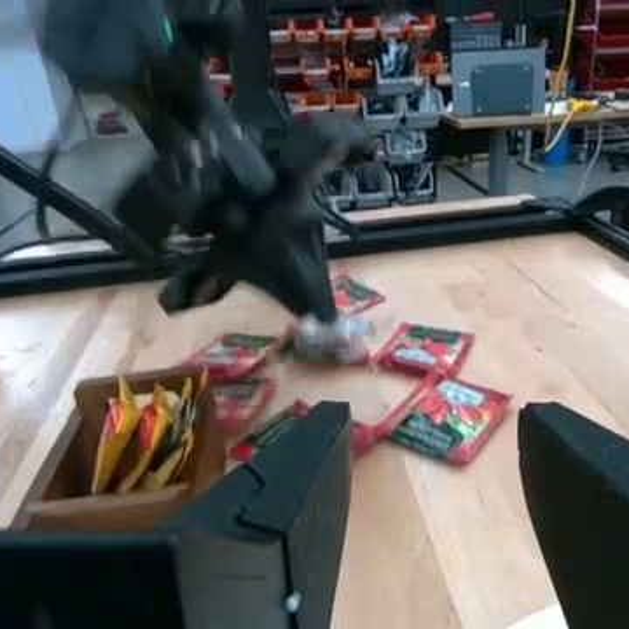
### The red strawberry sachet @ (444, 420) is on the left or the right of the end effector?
right

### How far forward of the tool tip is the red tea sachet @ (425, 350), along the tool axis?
31.3 centimetres

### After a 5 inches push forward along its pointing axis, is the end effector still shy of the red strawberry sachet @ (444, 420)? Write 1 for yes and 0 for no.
1

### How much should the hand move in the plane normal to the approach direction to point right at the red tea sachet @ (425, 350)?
right 2.4 centimetres; down 12.7 centimetres

